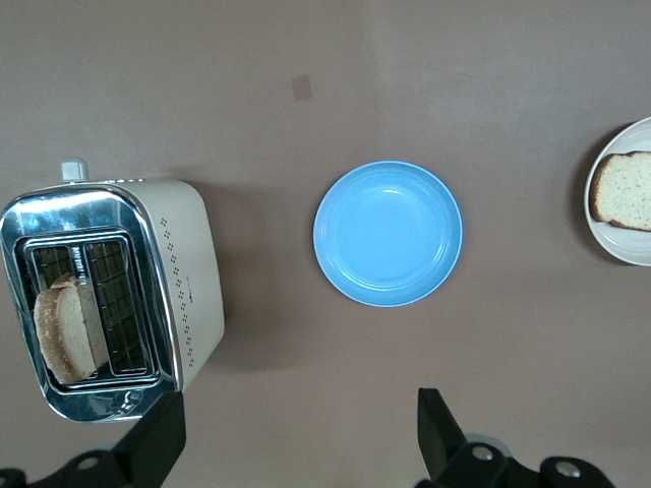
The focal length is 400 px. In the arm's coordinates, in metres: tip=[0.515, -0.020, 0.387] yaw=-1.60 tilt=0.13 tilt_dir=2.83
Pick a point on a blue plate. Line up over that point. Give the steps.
Blue plate: pixel (388, 224)
Going straight down, the gripper lands at: (331, 234)
Offset right in the picture ~ 0.078 m
Offset up in the picture ~ 0.013 m
Picture right, in the arm's axes = (cos(yaw), sin(yaw)) = (cos(-1.60), sin(-1.60)) = (-0.029, -1.000)
Picture up, in the arm's axes = (-sin(yaw), cos(yaw)) = (1.000, -0.029)
Move = offset right * picture right + offset up * picture up = 0.078 * (-0.029, -1.000) + 0.013 * (1.000, -0.029) = (0.011, -0.078) m
Target = tip + move = (0.515, -0.020) + (0.011, -0.078) = (0.526, -0.098) m
Length of the move = sqrt(0.011**2 + (-0.078)**2) = 0.079 m
Lined up before the move (within 0.02 m)? 0.079 >= 0.02, so no
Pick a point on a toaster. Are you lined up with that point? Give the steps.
Toaster: pixel (132, 238)
Going straight down, the gripper lands at: (331, 234)
Offset right in the picture ~ -0.183 m
Offset up in the picture ~ 0.030 m
Picture right, in the arm's axes = (cos(yaw), sin(yaw)) = (cos(-1.60), sin(-1.60)) = (-0.029, -1.000)
Picture up, in the arm's axes = (-sin(yaw), cos(yaw)) = (1.000, -0.029)
Move = offset right * picture right + offset up * picture up = -0.183 * (-0.029, -1.000) + 0.030 * (1.000, -0.029) = (0.035, 0.182) m
Target = tip + move = (0.515, -0.020) + (0.035, 0.182) = (0.550, 0.162) m
Length of the move = sqrt(0.035**2 + 0.182**2) = 0.185 m
Lined up (within 0.02 m)? 0.185 >= 0.02, so no
